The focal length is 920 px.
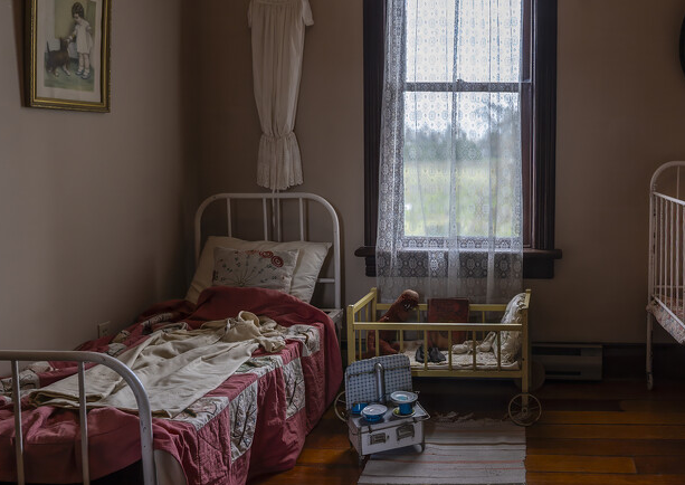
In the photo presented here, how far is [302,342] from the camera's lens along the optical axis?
12.3 ft

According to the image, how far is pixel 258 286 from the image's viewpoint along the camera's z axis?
431cm

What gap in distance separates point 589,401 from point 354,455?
1274 mm

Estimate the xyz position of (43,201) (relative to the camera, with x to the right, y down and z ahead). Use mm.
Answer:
(-1071, -142, 3423)

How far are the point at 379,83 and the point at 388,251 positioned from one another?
842 mm

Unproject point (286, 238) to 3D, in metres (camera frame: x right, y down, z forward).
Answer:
(-0.28, -0.02, 4.76)

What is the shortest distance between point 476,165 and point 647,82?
95 cm

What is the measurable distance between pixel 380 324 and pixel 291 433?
2.25 ft

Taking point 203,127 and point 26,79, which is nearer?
point 26,79

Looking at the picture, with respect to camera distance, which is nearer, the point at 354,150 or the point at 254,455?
the point at 254,455

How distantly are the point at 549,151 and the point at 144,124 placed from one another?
1.92 metres

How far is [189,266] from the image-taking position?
483cm

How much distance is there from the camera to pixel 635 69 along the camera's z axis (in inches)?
175

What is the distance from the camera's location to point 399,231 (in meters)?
4.48

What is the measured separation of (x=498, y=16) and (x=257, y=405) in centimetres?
227

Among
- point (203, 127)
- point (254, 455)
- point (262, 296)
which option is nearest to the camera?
point (254, 455)

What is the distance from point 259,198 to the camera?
15.4 feet

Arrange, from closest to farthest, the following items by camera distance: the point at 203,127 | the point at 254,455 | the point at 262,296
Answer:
1. the point at 254,455
2. the point at 262,296
3. the point at 203,127

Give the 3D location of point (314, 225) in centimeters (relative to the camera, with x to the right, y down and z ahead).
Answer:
(-14, -9, 473)

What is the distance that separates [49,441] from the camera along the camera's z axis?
2518 millimetres

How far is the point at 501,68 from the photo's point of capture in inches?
173

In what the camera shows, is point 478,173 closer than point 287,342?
No

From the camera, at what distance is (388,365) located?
357 centimetres
